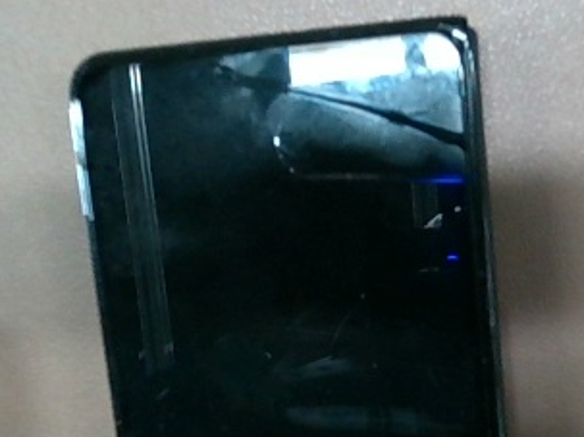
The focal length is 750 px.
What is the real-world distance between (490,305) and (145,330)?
61 mm

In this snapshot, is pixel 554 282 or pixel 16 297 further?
pixel 16 297

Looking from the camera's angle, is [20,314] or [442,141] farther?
[20,314]

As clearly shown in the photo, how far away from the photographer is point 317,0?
0.135m

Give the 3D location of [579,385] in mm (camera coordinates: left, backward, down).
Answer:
(-54, -134, 32)

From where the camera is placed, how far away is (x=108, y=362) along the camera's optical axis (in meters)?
0.140

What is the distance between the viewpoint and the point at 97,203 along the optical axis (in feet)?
0.445

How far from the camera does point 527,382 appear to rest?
136mm

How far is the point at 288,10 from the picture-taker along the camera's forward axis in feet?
0.447

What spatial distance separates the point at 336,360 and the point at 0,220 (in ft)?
0.236

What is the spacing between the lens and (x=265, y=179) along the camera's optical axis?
12.8 cm

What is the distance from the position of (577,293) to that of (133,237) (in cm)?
8.0

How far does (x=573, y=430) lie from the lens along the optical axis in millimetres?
135

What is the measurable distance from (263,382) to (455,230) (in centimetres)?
4.3

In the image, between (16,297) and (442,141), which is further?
(16,297)

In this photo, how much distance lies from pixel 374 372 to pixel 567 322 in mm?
38

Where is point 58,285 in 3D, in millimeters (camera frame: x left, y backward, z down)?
(45, -153, 13)

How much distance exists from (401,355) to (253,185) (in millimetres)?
38

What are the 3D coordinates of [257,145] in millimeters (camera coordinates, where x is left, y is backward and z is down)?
(5, -128, -12)

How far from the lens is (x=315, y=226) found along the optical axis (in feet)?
0.417

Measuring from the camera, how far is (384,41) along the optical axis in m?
0.121
